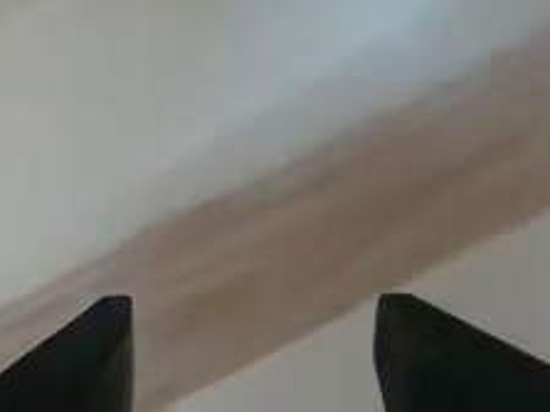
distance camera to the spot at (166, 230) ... 16.2cm
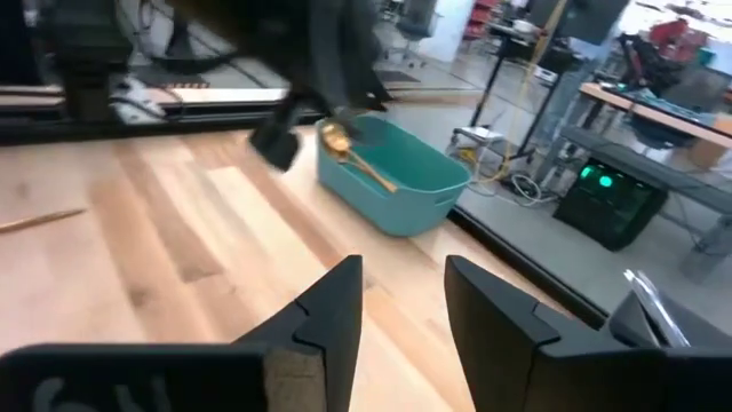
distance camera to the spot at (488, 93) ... 337.6cm
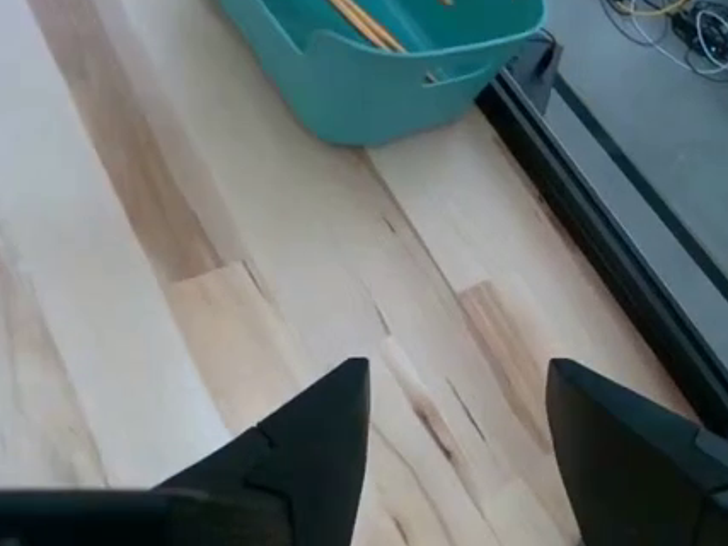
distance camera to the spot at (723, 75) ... 221.8cm
